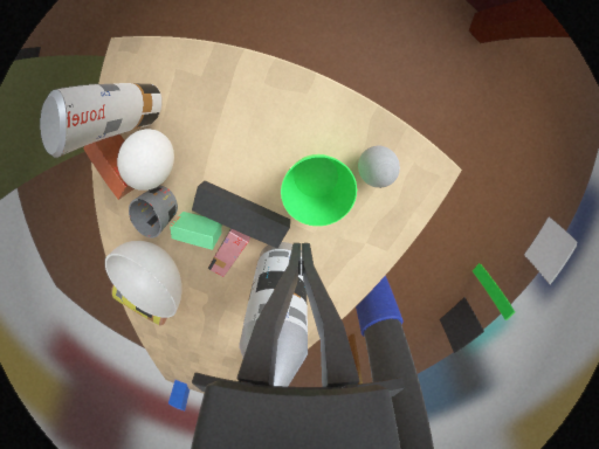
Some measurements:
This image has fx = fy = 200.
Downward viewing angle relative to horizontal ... 59 degrees
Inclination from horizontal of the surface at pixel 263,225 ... 1 degree
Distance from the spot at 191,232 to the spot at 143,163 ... 3.8 inches
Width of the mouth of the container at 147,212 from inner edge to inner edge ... 2.0 inches
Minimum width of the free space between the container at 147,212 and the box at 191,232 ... 0.3 inches
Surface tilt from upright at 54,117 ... 89 degrees
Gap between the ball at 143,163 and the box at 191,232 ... 1.9 inches
